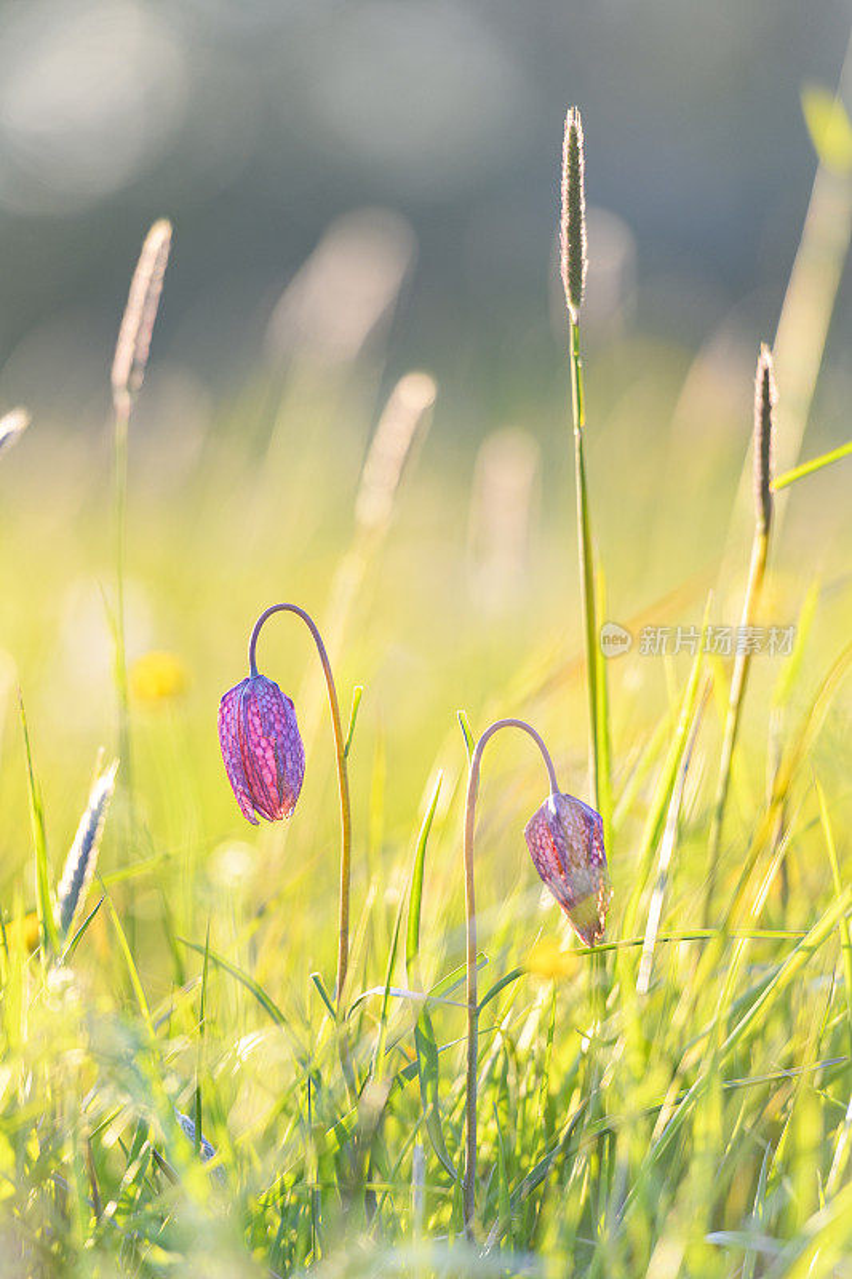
Estimate depth: the tall grass seed head located at (573, 213). I need it in centimetres. Reply in plain English.

It's 48.3 centimeters away.

Compute the norm of the vector from the flower bell located at (573, 862) to pixel (606, 980). I need it in centimetres. Reply in plain English.

Estimated: 5.1 centimeters.

Measure the straight-line distance from the dewy grass blade located at (40, 846) to the tall grass seed head located at (573, 213). I need it in centimetres. Reply in plain English.

About 20.3 centimeters, straight-line.

What's the depth of the flower bell located at (573, 862) in this frame, in centimetres? Reply in plain English.

I'd say 48.4 centimeters.

How far off is the dewy grass blade located at (40, 846) from whoever took this picture, in centimetres? Reply in plain English.

It's about 49.1 centimeters away.

Determine whether the curved flower stem located at (472, 950) is positioned at a distance of less than 100 centimeters from the camera. Answer yes or no.

Yes.

